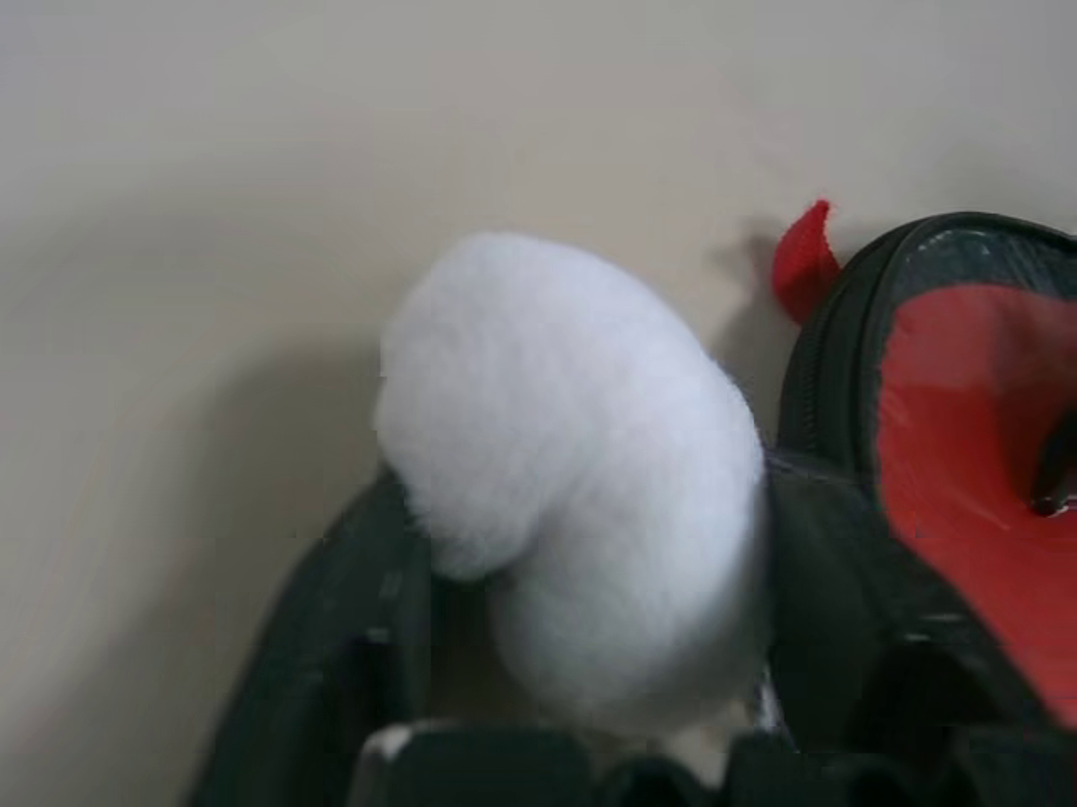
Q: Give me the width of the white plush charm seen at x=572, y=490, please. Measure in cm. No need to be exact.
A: 4 cm
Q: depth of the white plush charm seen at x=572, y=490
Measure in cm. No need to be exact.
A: 7 cm
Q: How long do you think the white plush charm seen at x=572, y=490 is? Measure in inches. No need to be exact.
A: 3 in
